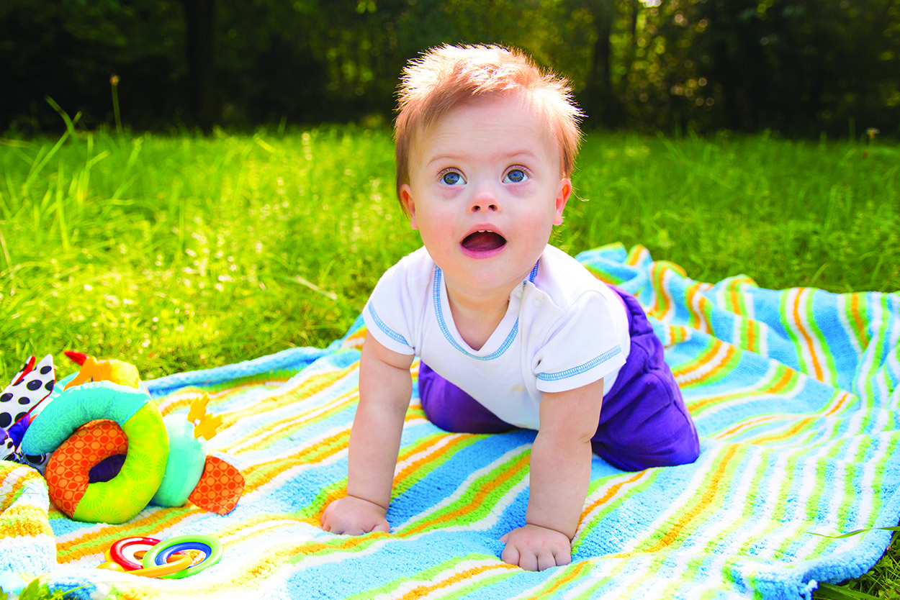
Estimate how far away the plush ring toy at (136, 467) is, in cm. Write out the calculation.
Endpoints: (20, 447), (168, 447)
Real size ≈ 10.7 cm
Size in the image = 168 - 20 = 148 px
Focal length ≈ 930 px
Distance from the camera = focal length * real size / size in the image = 930 * 10.7 / 148 = 67.2 cm
